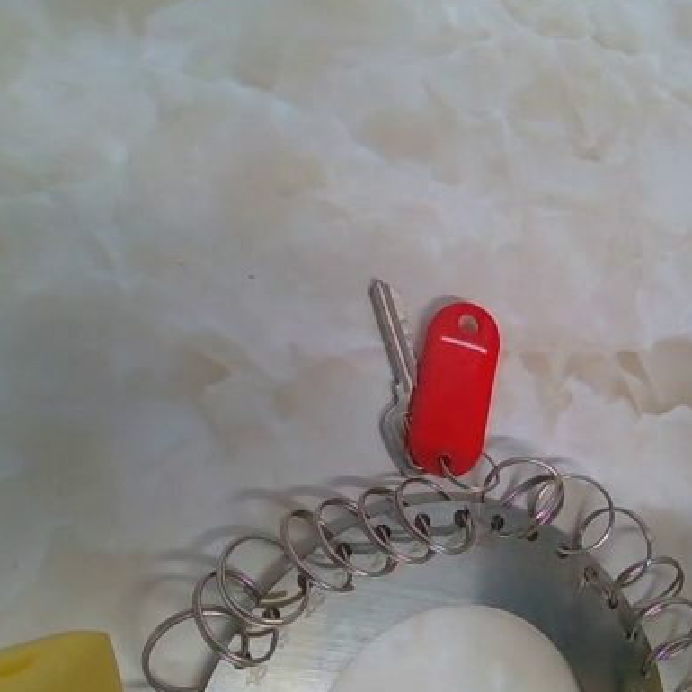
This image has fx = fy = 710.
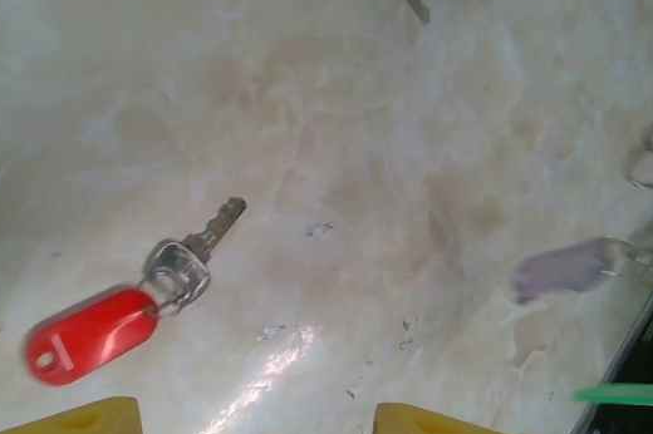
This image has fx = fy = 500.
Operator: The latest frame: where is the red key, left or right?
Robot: left
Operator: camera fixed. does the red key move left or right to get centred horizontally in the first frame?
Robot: left
